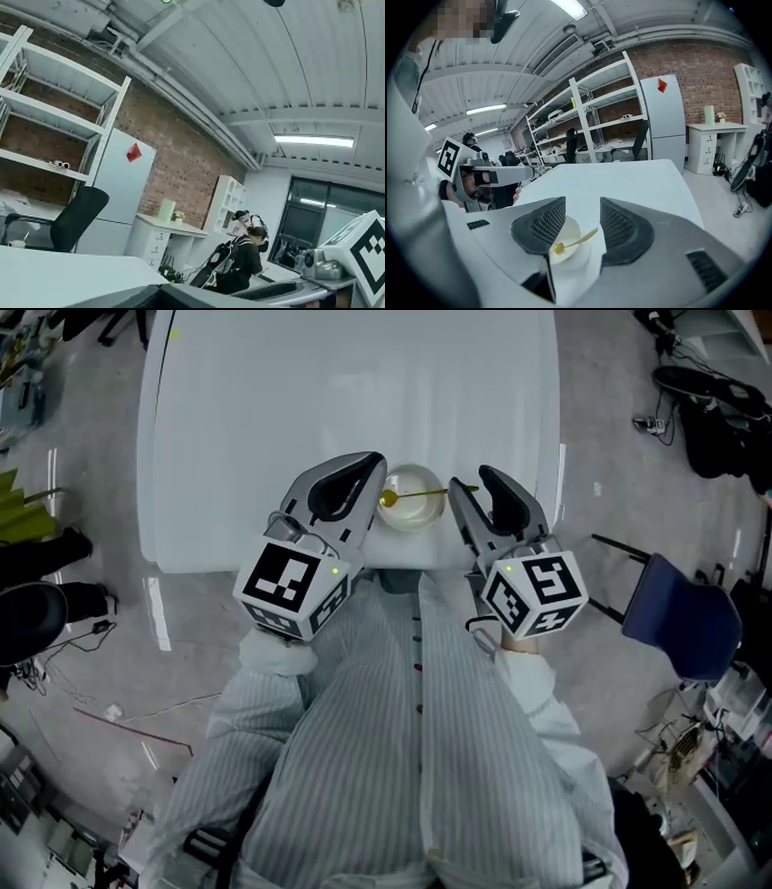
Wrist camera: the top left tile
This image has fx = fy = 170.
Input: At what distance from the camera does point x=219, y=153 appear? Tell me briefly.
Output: The distance between the lens and point x=219, y=153 is 383 centimetres.
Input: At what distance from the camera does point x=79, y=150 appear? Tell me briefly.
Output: The distance between the lens and point x=79, y=150 is 173 centimetres.
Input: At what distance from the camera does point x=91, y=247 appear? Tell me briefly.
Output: The distance between the lens and point x=91, y=247 is 121 centimetres.
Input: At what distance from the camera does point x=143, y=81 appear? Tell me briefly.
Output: The distance between the lens and point x=143, y=81 is 244 centimetres.
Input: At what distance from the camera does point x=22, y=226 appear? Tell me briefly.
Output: The distance between the lens and point x=22, y=226 is 76 centimetres.
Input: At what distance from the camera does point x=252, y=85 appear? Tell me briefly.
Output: The distance between the lens and point x=252, y=85 is 251 centimetres.
